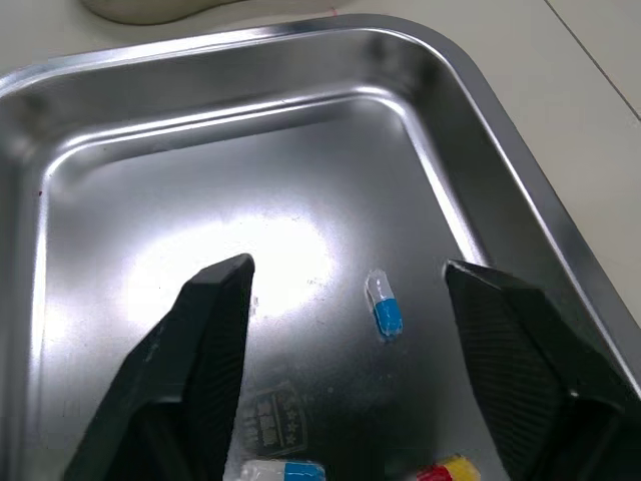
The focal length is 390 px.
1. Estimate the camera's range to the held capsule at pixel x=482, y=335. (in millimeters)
No held capsule visible.
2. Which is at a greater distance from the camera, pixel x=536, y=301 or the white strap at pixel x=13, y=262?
Not in view.
